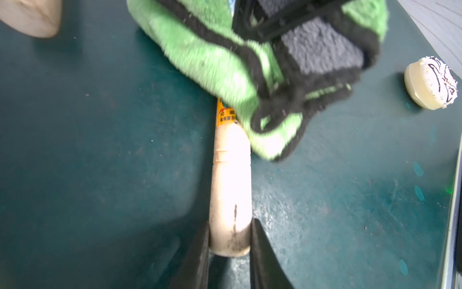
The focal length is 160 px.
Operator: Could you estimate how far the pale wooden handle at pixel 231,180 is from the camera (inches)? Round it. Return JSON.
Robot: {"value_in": 3}
